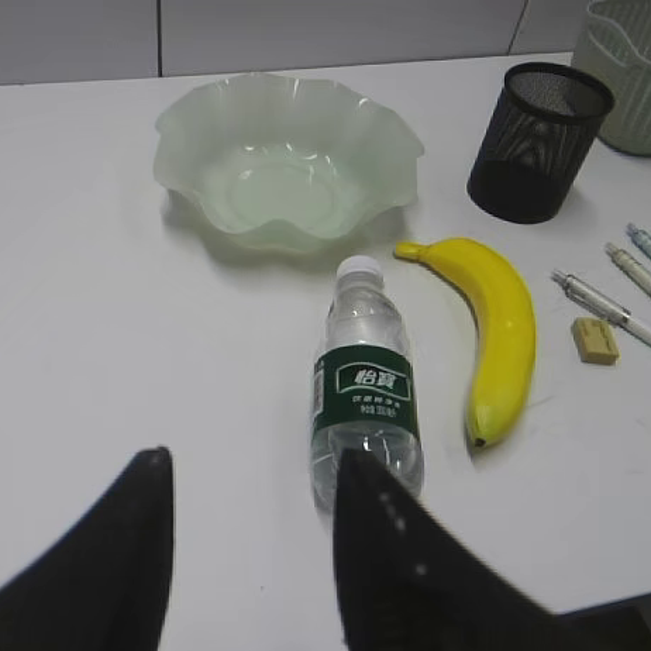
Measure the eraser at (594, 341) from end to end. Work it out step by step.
Actual size ≈ 3.4 cm
Endpoints: (587, 317), (602, 364)
Apparent size = √((602 - 587)² + (364 - 317)²) = 49 px
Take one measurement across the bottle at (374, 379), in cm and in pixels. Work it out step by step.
Actual size ≈ 5.5 cm
Endpoints: (313, 388), (412, 375)
Apparent size = √((412 - 313)² + (388 - 375)²) = 100 px
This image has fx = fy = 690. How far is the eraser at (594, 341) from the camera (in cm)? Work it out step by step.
Depth = focal length × actual size / apparent size = 690 × 3.4 / 49 = 47.9 cm
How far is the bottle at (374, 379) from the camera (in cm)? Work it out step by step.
Depth = focal length × actual size / apparent size = 690 × 5.5 / 100 = 38.0 cm
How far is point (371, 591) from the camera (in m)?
0.093
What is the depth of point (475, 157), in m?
0.634
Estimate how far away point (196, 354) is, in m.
0.452
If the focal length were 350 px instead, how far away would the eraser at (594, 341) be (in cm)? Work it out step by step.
Depth = focal length × actual size / apparent size = 350 × 3.4 / 49 = 24.3 cm
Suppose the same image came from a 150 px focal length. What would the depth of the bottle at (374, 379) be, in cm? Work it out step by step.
Depth = focal length × actual size / apparent size = 150 × 5.5 / 100 = 8.2 cm
